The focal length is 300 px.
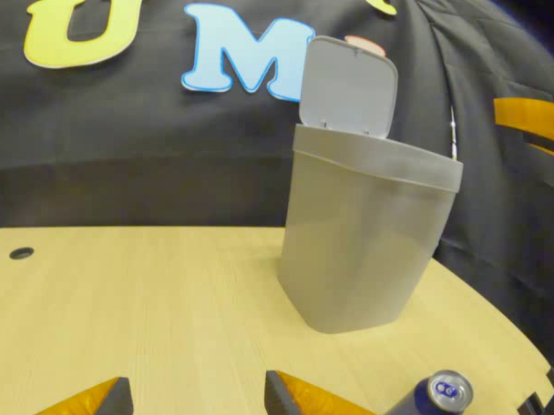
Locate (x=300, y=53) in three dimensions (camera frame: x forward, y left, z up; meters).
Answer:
(0.741, -0.106, 0.505)

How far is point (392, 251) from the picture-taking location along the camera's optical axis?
0.363m

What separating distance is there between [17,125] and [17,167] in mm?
131

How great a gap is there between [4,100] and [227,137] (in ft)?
1.976

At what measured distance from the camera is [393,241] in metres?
0.357

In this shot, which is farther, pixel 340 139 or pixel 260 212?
pixel 260 212

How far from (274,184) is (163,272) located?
1.487ft

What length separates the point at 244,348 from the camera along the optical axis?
0.326m

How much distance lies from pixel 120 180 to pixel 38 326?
47.8 centimetres

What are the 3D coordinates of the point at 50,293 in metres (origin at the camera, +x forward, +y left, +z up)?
(0.331, 0.345, -0.145)

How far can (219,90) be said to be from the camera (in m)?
0.685

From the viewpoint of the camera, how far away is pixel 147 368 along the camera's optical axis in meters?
0.253

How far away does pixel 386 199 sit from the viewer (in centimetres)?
33.6

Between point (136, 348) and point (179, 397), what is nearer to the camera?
point (179, 397)

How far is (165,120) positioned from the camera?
0.656 metres

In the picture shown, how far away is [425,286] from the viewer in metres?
0.604

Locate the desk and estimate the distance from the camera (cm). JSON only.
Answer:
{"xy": [114, 300], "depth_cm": 35.8}

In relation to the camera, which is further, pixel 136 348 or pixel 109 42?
pixel 109 42
